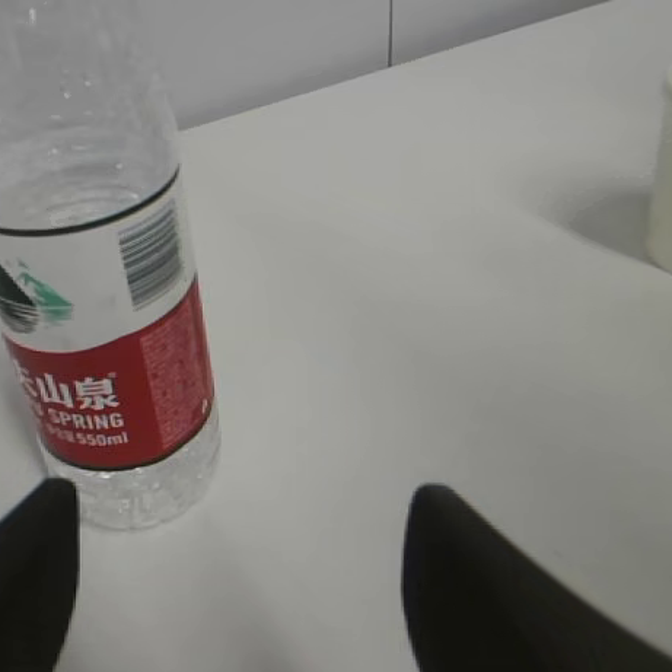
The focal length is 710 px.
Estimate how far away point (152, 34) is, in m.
0.493
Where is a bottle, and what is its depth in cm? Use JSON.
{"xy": [54, 123], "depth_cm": 16.9}
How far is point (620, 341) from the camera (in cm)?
29.4
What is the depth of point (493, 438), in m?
0.260
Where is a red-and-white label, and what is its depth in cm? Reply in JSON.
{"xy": [96, 305], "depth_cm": 18.3}
